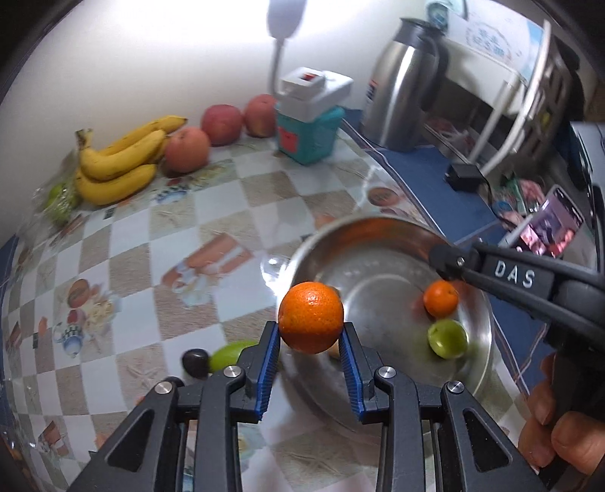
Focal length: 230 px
Q1. If they were matching objects, which would take up fewer pixels in this wrist-camera shot, the steel kettle or the small orange @ (312, 311)?
A1. the steel kettle

Q2. If the wrist camera rolled 180 degrees about its lens axis, on which side of the small orange @ (312, 311) would the green fruit @ (446, 335) appear, right or left?
A2. left

Q3. Reading the picture as a north-up map, is the green fruit @ (446, 335) further north than the steel kettle?
A3. no

Q4. If the small orange @ (312, 311) is to end up where the green fruit @ (446, 335) is now, must it go right or left in the camera view?
A4. right

Q5. If you slide a sheet of paper down over the printed photo from its top edge, which of the steel kettle or the green fruit @ (446, 335) gets hidden first?
A5. the steel kettle

Q6. If a background remover erased everything farther away than the nearer of the small orange @ (312, 311) and the steel kettle, would the small orange @ (312, 311) be erased?
A6. no

